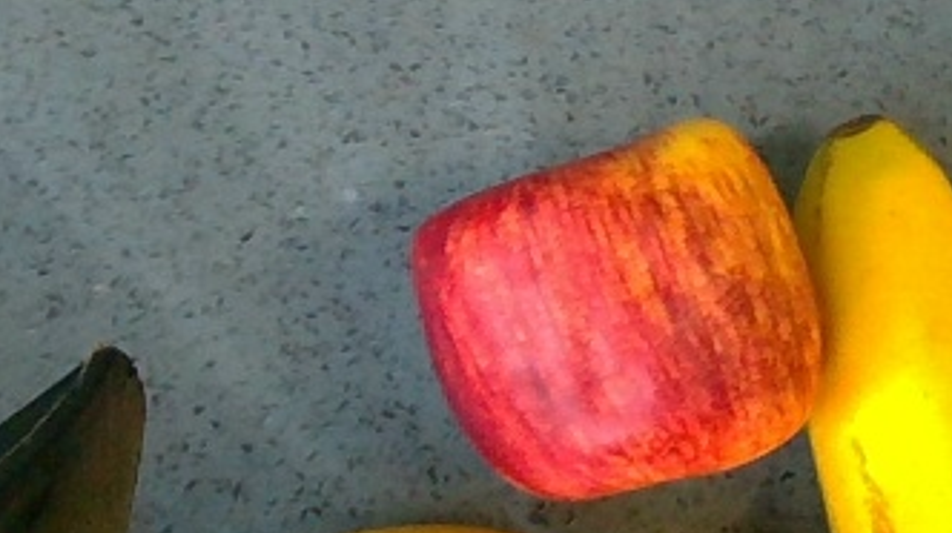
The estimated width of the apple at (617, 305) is 2.6 inches.
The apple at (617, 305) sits 7.1 inches from the camera.
